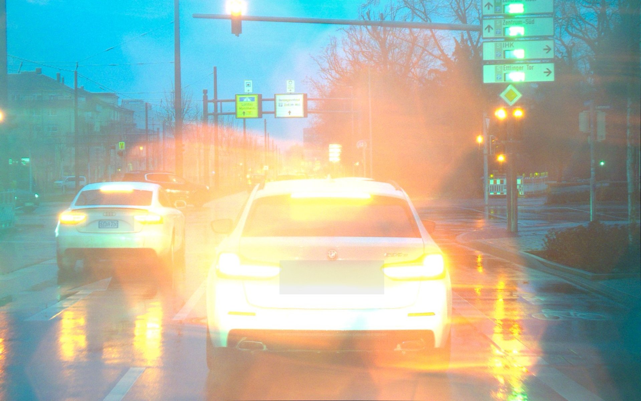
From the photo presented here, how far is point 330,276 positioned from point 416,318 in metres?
0.64

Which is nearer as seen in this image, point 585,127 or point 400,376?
point 400,376

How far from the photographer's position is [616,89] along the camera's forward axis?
28085mm

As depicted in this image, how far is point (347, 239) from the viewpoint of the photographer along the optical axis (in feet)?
25.0

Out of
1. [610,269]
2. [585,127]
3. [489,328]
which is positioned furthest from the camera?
[585,127]

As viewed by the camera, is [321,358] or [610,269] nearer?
[321,358]

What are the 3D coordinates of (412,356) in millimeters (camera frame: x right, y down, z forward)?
(626, 1052, 7587)

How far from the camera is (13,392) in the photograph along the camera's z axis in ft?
26.3

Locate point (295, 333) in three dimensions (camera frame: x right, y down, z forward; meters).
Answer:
(-0.15, 0.90, 7.54)

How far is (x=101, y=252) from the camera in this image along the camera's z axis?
57.1ft

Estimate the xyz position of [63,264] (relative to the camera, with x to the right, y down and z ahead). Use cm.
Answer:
(-385, 102, 1732)

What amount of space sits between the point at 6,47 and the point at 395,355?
25013mm

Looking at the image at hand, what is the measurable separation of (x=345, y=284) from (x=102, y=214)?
34.2ft

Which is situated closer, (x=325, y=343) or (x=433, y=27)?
(x=325, y=343)

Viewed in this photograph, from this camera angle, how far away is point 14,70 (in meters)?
30.4

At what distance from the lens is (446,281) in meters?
7.65

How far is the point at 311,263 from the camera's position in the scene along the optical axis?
7592 millimetres

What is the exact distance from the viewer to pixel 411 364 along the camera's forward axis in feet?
24.7

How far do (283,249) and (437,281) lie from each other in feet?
3.45

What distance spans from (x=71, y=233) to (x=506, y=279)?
11077mm

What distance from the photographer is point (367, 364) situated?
7.56 metres

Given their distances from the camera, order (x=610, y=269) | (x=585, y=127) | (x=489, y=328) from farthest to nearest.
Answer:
(x=585, y=127) → (x=610, y=269) → (x=489, y=328)

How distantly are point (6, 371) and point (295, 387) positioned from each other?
8.93 ft
